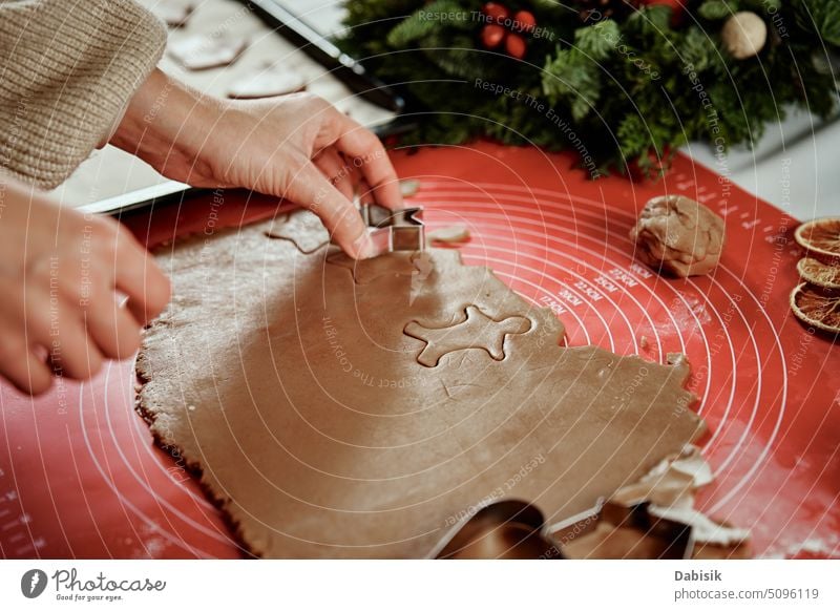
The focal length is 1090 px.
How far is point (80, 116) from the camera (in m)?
0.608
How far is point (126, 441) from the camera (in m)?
0.598
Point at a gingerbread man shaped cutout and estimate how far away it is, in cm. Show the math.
Pixel: (466, 335)
Endpoints: (405, 334), (530, 325)
Size in the image = sqrt((530 - 405)^2 + (334 - 325)^2) = 125 px
Physical size ≈ 7.3 cm
Distance from the camera = focal length * physical size / size in the image = 1090 * 7.3 / 125 = 63.7 cm
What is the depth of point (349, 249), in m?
0.679
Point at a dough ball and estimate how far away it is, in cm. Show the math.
Pixel: (678, 236)
Endpoints: (637, 223), (722, 249)
Size in the image = sqrt((722 - 637)^2 + (249 - 223)^2) = 89 px
Physical size ≈ 5.4 cm
Distance from the camera = focal length * physical size / size in the image = 1090 * 5.4 / 89 = 66.1 cm
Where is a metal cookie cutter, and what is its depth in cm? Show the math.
Pixel: (395, 228)
Endpoints: (361, 216), (425, 238)
Size in the image = sqrt((425 - 361)^2 + (238 - 216)^2) = 68 px
Physical size ≈ 4.4 cm
Distance from the camera = focal length * physical size / size in the image = 1090 * 4.4 / 68 = 70.5 cm
